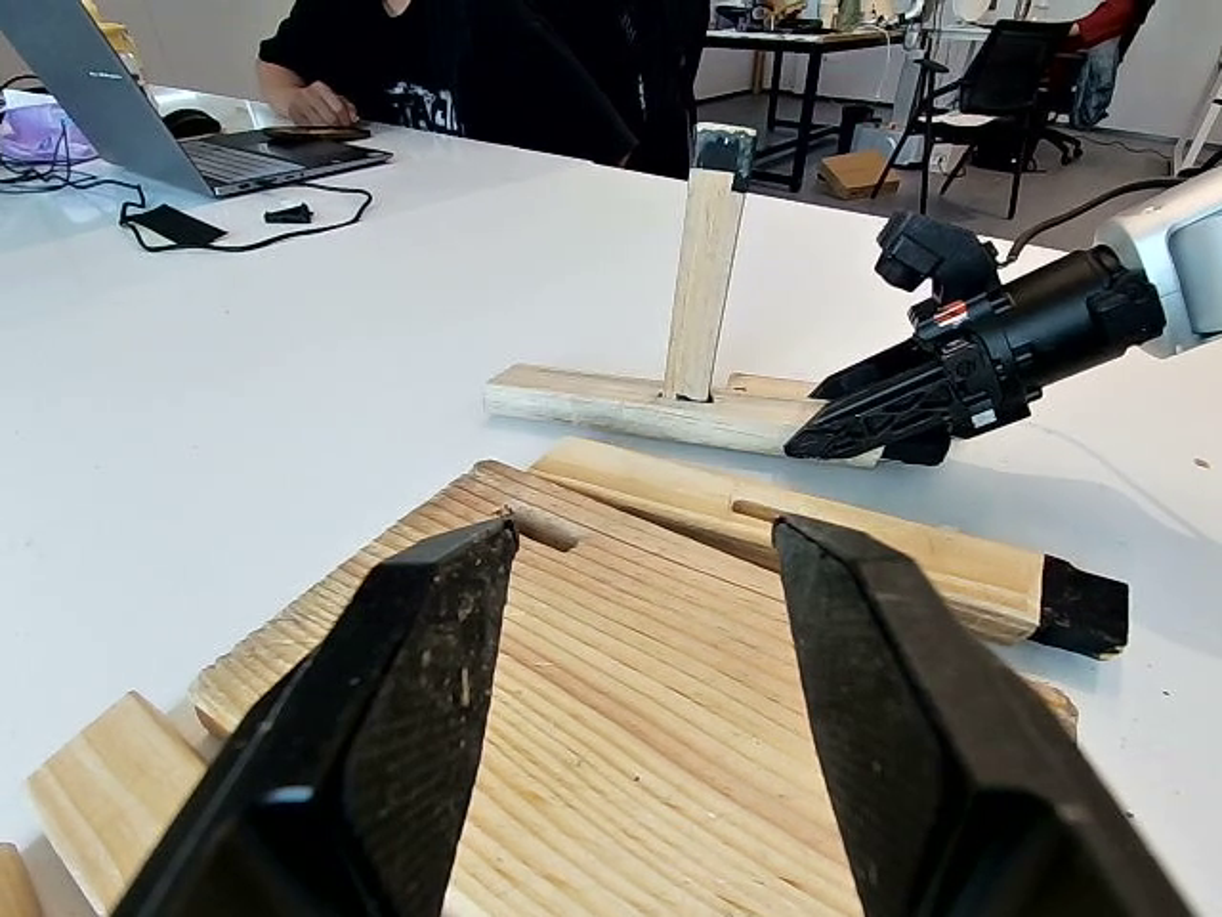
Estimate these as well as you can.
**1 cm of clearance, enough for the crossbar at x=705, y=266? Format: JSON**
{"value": false}

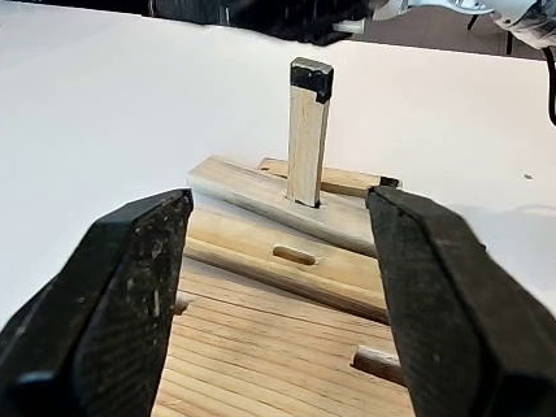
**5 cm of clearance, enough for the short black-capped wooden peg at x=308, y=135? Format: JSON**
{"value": true}

